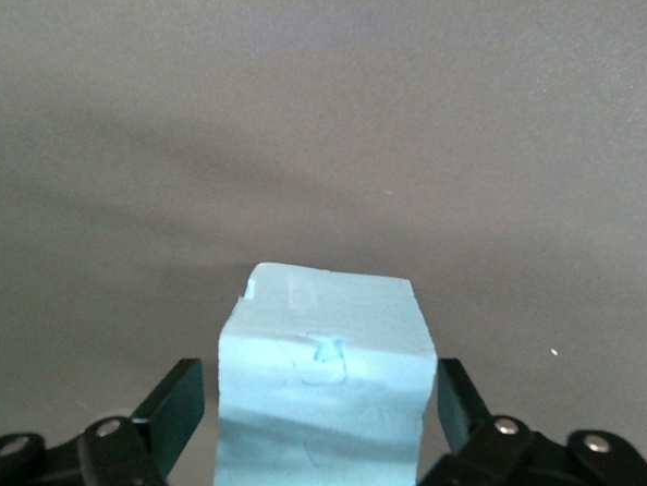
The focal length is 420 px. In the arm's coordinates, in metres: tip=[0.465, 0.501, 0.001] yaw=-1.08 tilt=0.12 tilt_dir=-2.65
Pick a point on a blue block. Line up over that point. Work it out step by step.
Blue block: pixel (327, 381)
Going straight down, the gripper lands at: (311, 379)
Gap right in the image ≈ 0.008 m
Gap up in the image ≈ 0.025 m
Image right, in the arm's axes = (cos(yaw), sin(yaw)) = (cos(-1.08), sin(-1.08)) = (0.471, -0.882)
Image up, in the arm's axes = (-sin(yaw), cos(yaw)) = (0.882, 0.471)
Move = gap right × image right + gap up × image up = 0.008 × (0.471, -0.882) + 0.025 × (0.882, 0.471) = (0.026, 0.005) m
Target = tip + move = (0.465, 0.501) + (0.026, 0.005) = (0.491, 0.506) m
Length of the move = √(0.026² + 0.005²) = 0.026 m
Lined up already (within 0.02 m)? 0.026 ≥ 0.02, so no
